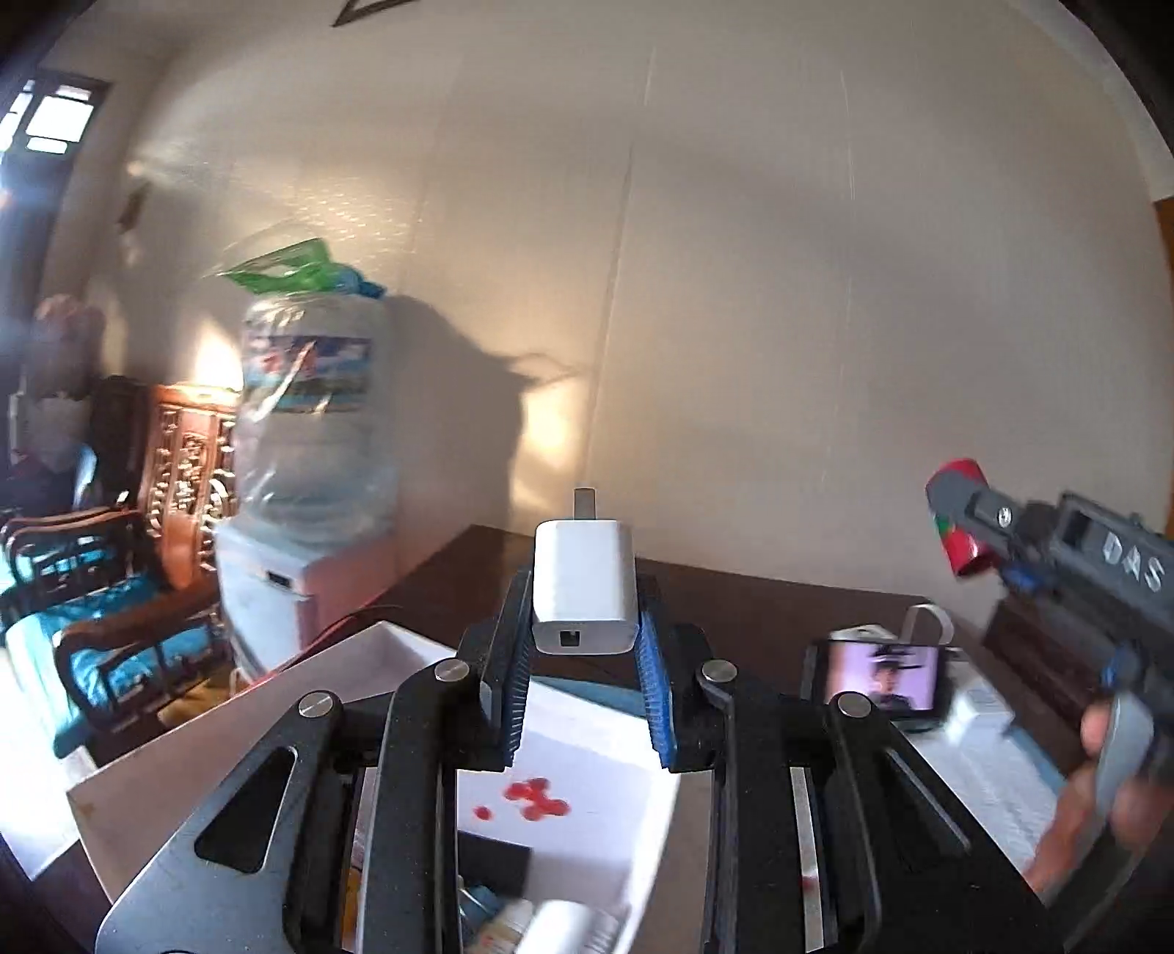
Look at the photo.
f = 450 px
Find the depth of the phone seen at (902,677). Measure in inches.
11.7 in
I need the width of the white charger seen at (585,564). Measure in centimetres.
2.3 cm
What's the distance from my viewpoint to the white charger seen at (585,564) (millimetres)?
103 mm
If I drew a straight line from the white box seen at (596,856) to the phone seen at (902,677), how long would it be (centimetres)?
29.8 cm
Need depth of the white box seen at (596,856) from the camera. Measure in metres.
0.186 m
